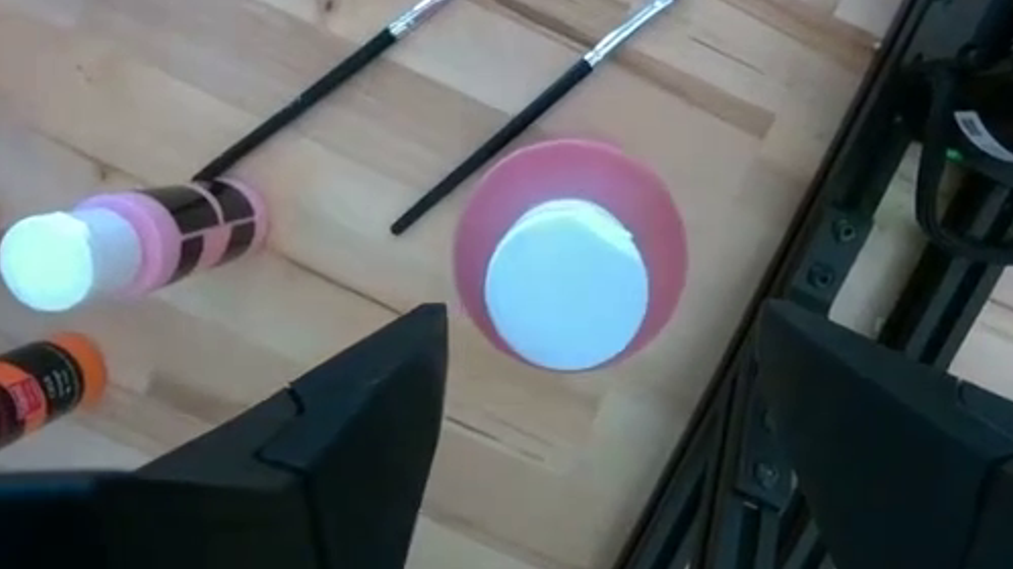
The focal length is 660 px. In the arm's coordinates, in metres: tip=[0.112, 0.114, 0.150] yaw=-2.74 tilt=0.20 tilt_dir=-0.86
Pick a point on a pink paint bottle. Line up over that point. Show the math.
Pink paint bottle: at (565, 277)
Where the gripper would land: (619, 334)
Gap right in the picture ≈ -0.009 m
Gap up in the picture ≈ 0.009 m
Picture right, in the arm's axes = (cos(yaw), sin(yaw)) = (cos(-2.74), sin(-2.74)) = (-0.920, -0.391)
Picture up, in the arm's axes = (-sin(yaw), cos(yaw)) = (0.391, -0.920)
Move = gap right · picture right + gap up · picture up = -0.009 · (-0.920, -0.391) + 0.009 · (0.391, -0.920) = (0.012, -0.005) m
Goal = tip + move = (0.112, 0.114) + (0.012, -0.005) = (0.124, 0.109) m
Distance to move = √(0.012² + (-0.005)²) = 0.013 m
Lined up before the move (within 0.02 m)? 0.013 < 0.02, so yes
